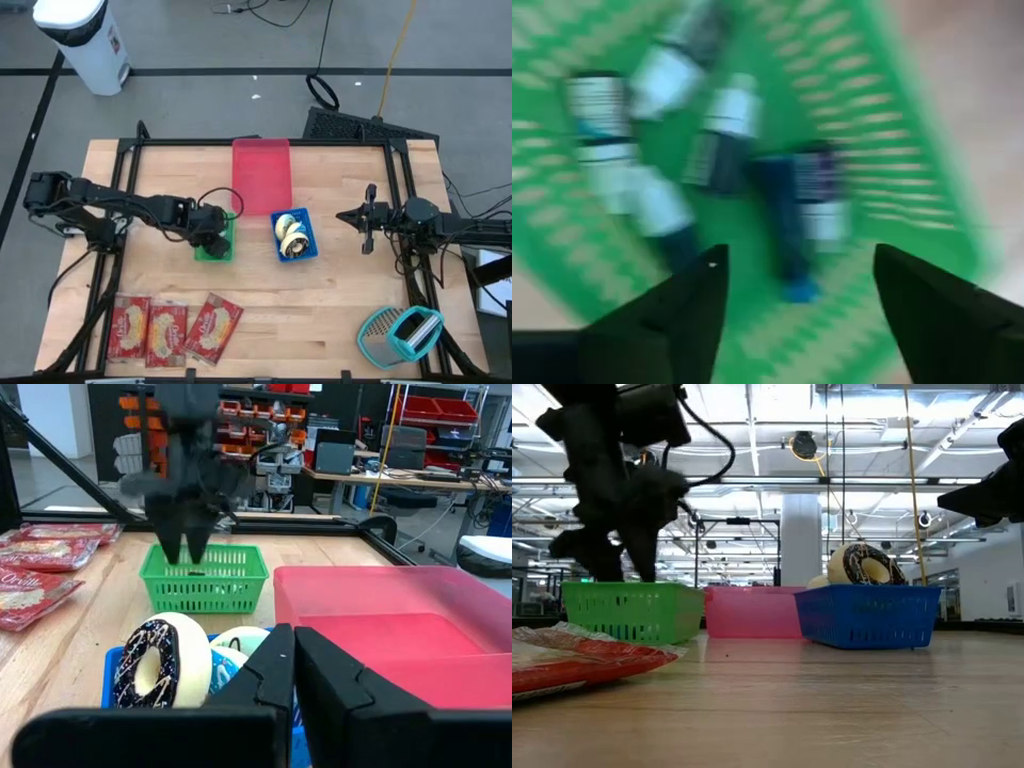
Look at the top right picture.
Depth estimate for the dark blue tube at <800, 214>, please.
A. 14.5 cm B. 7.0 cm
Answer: A
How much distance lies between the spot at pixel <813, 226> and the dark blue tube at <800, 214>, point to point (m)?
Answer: 0.008 m.
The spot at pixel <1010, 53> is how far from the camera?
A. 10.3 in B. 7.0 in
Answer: B
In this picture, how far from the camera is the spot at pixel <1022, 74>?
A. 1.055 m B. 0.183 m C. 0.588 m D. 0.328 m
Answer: B
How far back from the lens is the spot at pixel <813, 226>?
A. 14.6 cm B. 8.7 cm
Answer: A
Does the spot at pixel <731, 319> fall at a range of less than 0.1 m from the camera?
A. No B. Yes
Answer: A
